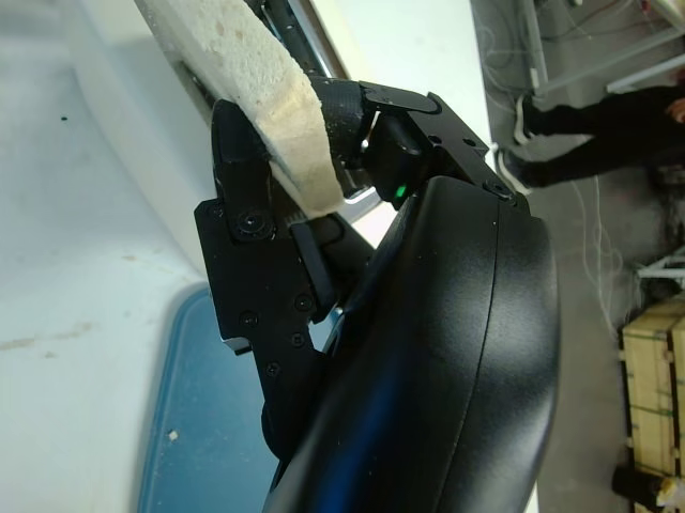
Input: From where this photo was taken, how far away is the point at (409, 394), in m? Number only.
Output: 0.053
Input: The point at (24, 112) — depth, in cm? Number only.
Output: 26.9
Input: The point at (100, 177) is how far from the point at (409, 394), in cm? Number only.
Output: 34.1
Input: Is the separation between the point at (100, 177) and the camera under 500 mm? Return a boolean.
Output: true
